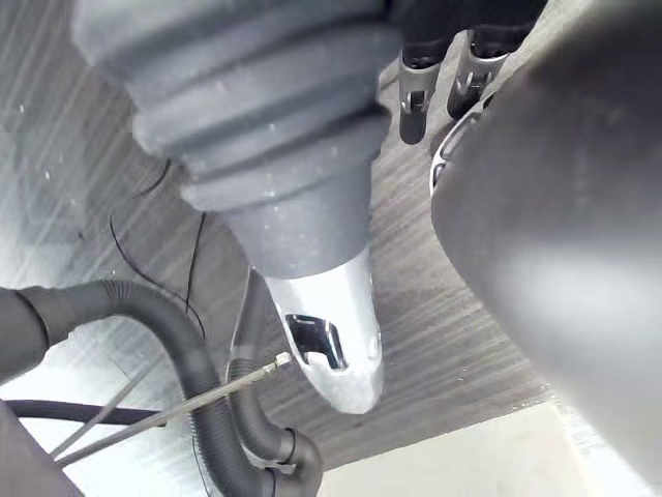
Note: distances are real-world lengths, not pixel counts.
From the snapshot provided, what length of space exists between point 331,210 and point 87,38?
0.220ft

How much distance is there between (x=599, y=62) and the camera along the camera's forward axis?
11.8cm

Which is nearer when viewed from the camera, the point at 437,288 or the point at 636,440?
the point at 636,440

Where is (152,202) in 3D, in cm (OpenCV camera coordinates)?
(-42.4, -14.5, 77.2)

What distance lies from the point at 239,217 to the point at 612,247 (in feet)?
0.376

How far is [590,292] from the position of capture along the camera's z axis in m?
0.105

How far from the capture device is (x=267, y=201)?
6.4cm

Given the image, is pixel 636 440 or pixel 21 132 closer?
pixel 636 440

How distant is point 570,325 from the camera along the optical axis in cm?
11.3

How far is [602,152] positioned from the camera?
10.7cm

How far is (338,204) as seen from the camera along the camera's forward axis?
0.233ft

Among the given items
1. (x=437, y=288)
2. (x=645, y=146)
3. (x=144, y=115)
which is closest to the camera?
(x=144, y=115)

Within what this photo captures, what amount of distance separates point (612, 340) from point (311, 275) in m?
0.098

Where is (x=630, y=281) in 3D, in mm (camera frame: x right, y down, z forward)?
(92, 6, 93)

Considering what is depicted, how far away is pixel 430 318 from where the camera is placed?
665 mm

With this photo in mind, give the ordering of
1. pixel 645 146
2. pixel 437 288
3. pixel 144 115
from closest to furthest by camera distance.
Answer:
pixel 144 115 < pixel 645 146 < pixel 437 288

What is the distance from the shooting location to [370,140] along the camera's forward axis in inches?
2.54

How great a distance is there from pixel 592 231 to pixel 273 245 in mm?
108

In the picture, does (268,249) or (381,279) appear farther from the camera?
(381,279)

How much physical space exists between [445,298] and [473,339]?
0.352 feet

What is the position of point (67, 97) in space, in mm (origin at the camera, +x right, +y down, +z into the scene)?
(-635, -405, 765)

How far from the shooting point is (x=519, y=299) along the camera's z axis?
0.445ft

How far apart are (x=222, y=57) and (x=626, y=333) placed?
12.8cm
